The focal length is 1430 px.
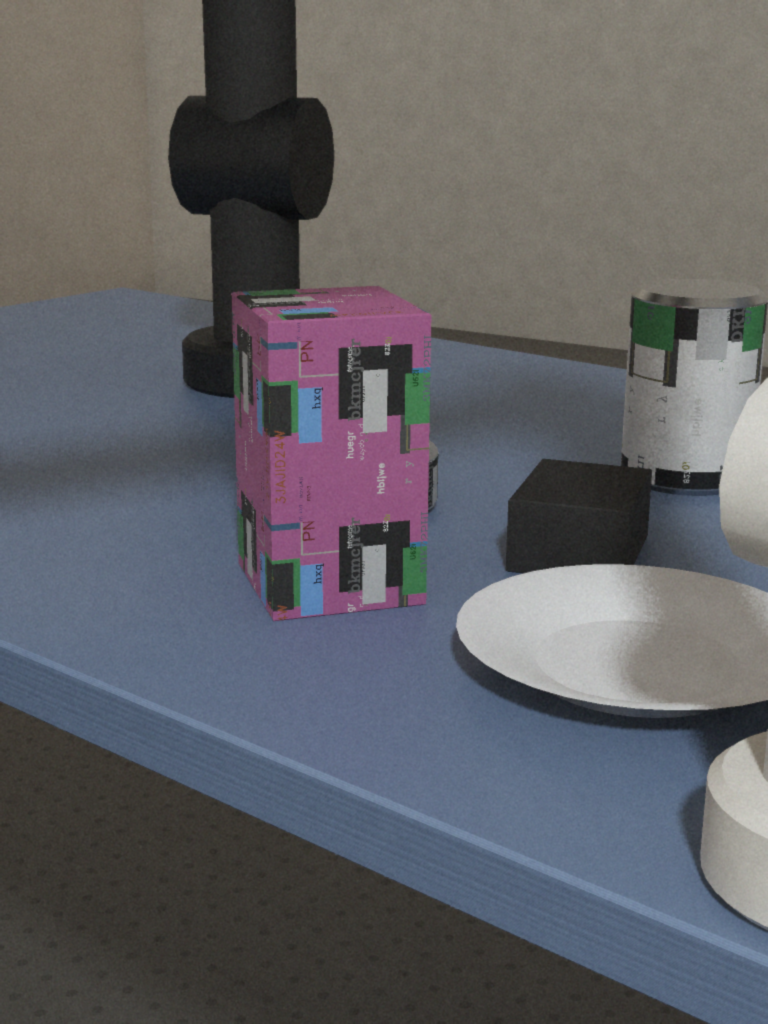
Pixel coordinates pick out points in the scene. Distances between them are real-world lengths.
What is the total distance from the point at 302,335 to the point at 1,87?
4214 mm

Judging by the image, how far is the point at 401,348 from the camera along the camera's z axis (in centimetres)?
59.5

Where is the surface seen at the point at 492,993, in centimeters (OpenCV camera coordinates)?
(10.7, 47.5, 140.6)

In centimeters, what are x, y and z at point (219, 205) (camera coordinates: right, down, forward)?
(-11.3, -21.1, 98.3)

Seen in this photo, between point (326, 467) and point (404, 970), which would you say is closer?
point (326, 467)

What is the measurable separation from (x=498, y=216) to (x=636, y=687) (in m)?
4.029

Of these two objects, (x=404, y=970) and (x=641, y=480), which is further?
(x=404, y=970)

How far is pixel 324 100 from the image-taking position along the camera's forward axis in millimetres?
4653

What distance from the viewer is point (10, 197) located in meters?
4.545

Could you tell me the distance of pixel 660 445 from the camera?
786 mm

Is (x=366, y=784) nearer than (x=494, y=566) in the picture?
Yes

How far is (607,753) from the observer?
1.656 feet

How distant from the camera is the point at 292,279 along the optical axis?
1.005 meters

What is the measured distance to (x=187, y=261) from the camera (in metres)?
5.120

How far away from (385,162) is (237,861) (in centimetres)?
334.4

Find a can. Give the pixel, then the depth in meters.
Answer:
(689, 378), 0.768 meters

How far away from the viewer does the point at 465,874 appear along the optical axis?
1.497 ft

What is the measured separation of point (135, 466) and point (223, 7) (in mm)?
323
